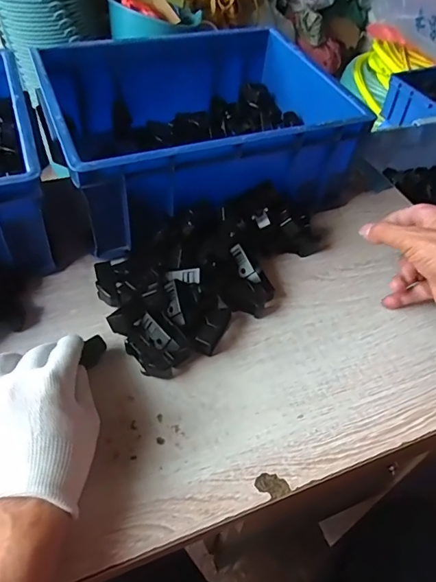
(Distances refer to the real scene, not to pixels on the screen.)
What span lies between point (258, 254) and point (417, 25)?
1382mm

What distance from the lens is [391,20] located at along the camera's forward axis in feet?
5.28

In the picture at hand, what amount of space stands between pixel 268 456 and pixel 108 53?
0.52 m

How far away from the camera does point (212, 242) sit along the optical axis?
48.6 cm

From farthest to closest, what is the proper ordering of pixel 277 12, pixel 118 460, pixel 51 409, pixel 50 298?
pixel 277 12, pixel 50 298, pixel 118 460, pixel 51 409

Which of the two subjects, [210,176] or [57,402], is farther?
[210,176]

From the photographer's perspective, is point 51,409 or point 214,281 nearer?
point 51,409

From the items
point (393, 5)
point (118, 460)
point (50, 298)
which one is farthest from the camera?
point (393, 5)

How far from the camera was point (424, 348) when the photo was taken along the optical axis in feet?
1.56

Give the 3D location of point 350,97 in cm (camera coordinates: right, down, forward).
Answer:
(15.5, -22.6, 54.3)

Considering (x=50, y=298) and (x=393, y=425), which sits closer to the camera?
(x=393, y=425)

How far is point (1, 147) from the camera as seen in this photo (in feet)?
1.70

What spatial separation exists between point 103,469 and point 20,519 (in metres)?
0.08

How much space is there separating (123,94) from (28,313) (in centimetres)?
34.0

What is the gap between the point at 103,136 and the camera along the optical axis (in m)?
0.65

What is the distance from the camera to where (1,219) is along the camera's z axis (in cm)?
42.7

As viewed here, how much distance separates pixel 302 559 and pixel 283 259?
2.536ft

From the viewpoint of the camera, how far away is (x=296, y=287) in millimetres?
514

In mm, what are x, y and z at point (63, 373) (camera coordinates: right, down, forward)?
(-117, 63, 354)

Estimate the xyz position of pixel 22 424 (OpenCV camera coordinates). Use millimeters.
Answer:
(-140, 95, 332)

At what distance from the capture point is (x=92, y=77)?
1.998ft

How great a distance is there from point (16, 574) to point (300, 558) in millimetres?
880

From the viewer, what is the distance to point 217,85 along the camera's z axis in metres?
0.68
